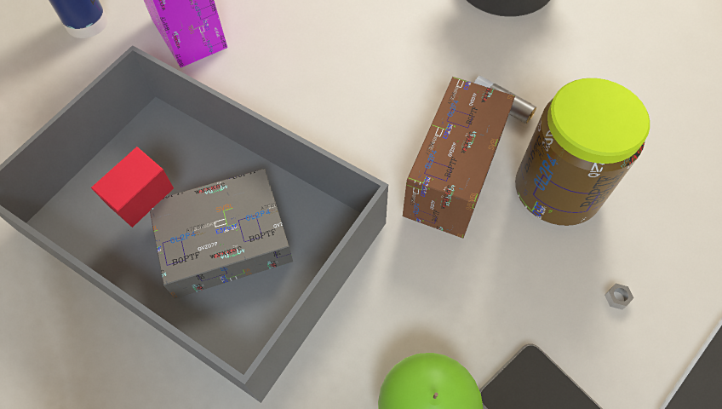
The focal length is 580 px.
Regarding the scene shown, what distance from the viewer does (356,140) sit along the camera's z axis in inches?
24.28

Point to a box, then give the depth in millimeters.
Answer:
[456,157], 521 millimeters

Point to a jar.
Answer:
[581,150]

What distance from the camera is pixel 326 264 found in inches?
18.43

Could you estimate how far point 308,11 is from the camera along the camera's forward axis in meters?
0.708

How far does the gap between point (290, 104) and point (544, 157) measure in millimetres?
282

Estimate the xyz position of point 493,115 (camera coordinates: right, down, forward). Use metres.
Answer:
(0.123, -0.083, 0.543)

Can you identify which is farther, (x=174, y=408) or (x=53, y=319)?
(x=53, y=319)

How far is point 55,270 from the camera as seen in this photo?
1.798 feet

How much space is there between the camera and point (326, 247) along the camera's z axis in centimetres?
55.4

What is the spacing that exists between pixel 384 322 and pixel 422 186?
0.127 meters

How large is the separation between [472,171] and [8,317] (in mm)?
436

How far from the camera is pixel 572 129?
1.543ft

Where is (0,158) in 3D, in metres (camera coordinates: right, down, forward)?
(-0.377, -0.048, 0.609)

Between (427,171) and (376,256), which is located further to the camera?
(376,256)

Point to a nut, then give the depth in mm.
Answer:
[623,292], 529 mm

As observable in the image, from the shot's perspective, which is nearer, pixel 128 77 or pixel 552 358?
pixel 552 358

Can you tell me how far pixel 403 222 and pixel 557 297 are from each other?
6.22 inches

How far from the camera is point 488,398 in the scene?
482mm

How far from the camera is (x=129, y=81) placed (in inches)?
23.51
